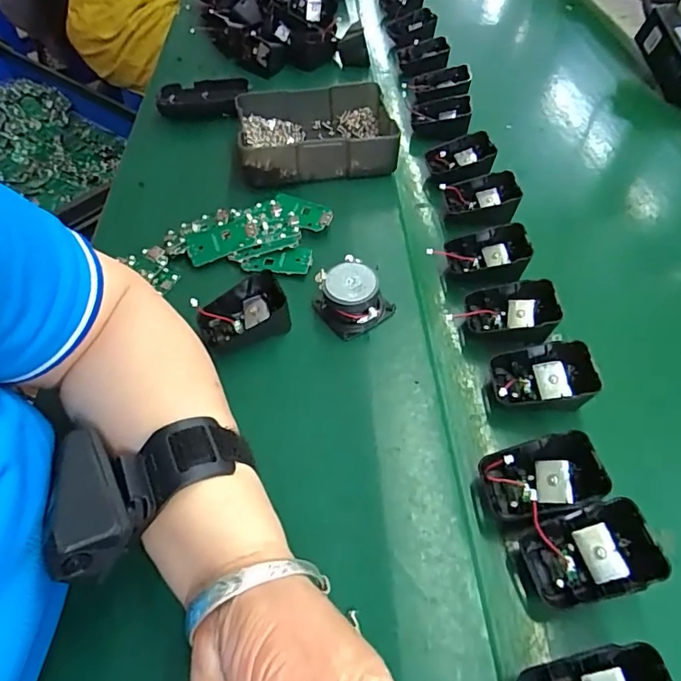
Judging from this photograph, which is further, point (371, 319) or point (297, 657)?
point (371, 319)

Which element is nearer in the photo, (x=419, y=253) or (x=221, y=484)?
(x=221, y=484)

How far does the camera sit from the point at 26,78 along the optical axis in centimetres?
104.8

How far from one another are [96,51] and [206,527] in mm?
1276

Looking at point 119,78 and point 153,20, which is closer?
point 153,20

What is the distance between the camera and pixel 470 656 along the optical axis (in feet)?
0.927

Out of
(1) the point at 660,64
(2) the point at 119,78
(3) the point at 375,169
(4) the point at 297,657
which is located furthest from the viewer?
(2) the point at 119,78

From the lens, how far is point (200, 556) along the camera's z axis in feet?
0.779

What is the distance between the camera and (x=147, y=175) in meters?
0.537

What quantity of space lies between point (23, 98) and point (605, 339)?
4.411 ft

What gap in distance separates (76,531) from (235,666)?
0.087 meters

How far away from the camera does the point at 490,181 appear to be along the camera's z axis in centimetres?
47.7

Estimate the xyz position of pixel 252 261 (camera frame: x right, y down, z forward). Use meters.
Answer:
(-0.079, -0.072, 0.450)

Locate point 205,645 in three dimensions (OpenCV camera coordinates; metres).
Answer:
(-0.055, 0.123, 0.218)

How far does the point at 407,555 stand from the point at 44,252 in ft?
0.869

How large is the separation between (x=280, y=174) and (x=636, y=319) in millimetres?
878

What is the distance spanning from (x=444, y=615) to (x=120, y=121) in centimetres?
106.5

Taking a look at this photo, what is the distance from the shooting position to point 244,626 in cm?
20.2

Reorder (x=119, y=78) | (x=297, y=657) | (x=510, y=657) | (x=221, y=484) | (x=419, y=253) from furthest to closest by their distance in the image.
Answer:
(x=119, y=78), (x=419, y=253), (x=510, y=657), (x=221, y=484), (x=297, y=657)

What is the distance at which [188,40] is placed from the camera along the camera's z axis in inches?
28.08

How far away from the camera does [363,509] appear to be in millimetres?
326

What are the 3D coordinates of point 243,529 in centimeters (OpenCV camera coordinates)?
(-4.4, 8.4, 23.9)

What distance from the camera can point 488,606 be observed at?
302mm
